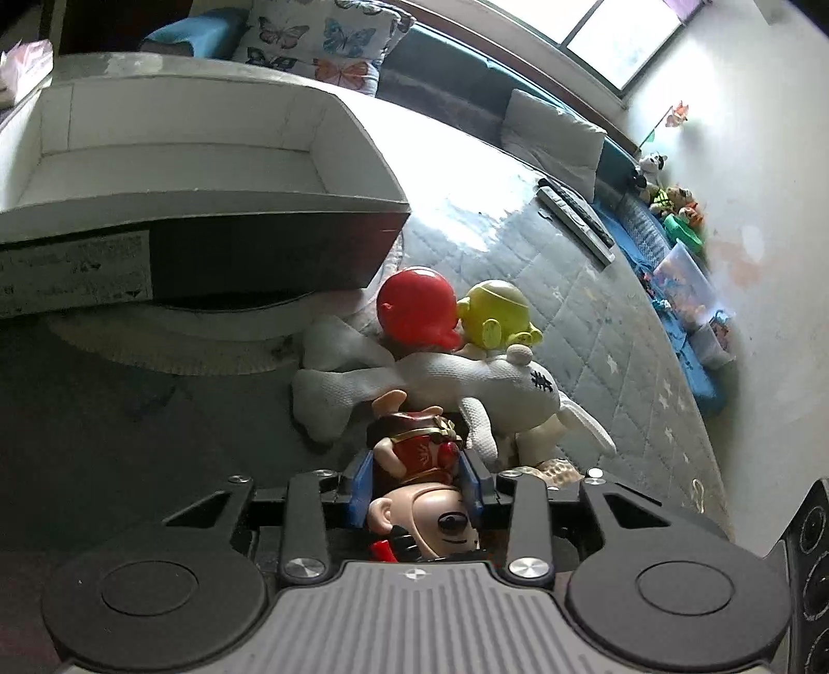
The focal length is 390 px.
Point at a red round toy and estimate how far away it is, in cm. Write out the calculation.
Position in the image: (417, 306)
Edges: (377, 313), (456, 306)
Span in the image = sqrt((456 - 377)**2 + (313 - 306)**2) = 79 px
Real span ~ 4.8 cm
Depth = focal length * real span / span in the image = 390 * 4.8 / 79 = 23.7 cm
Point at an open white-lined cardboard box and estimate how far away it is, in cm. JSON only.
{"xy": [171, 155], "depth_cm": 24.2}
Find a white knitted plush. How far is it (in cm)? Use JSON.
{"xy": [466, 378], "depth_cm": 21.1}
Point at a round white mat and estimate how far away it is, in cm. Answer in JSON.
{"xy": [171, 347], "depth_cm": 17.6}
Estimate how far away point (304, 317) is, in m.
0.231
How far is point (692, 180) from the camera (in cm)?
163.9
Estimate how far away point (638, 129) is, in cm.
200.1
